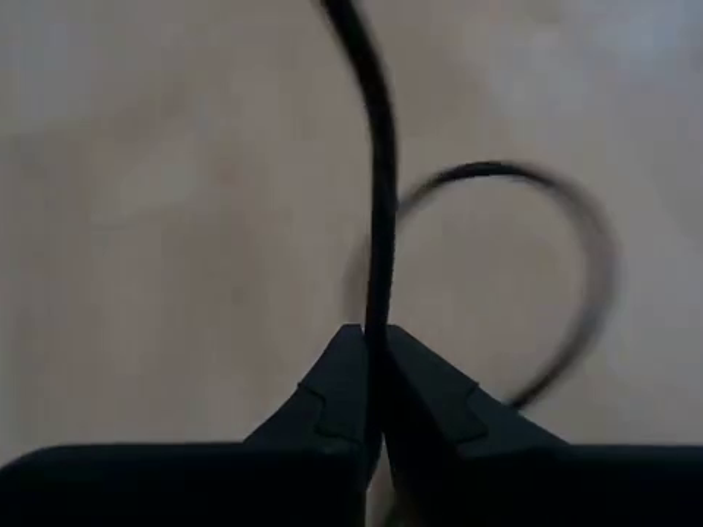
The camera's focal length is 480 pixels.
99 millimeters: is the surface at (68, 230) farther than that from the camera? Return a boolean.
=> true
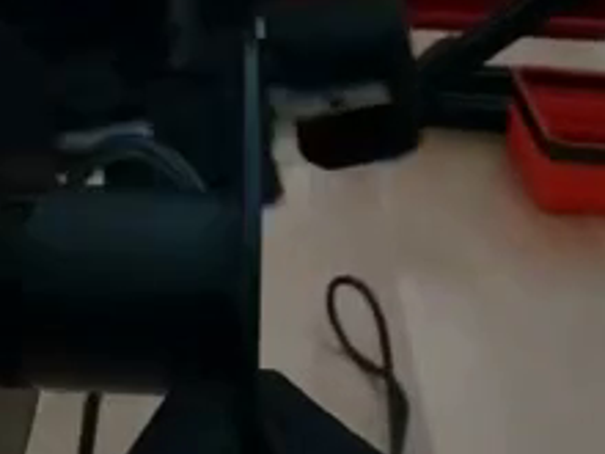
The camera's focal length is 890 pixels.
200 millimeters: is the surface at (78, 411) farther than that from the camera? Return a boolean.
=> true
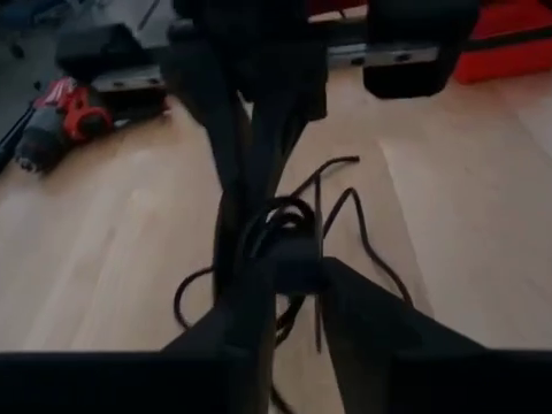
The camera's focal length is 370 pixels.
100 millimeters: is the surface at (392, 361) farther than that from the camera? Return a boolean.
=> false
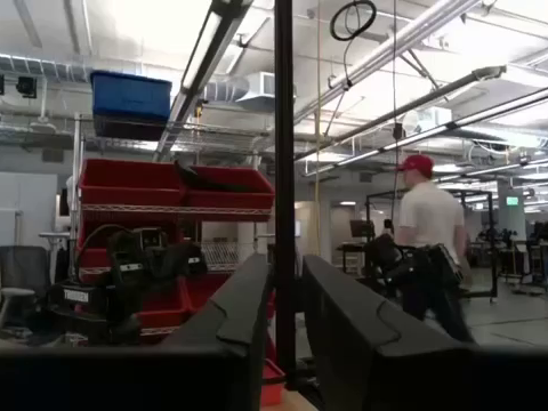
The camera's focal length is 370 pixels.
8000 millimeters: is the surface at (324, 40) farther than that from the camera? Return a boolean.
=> false
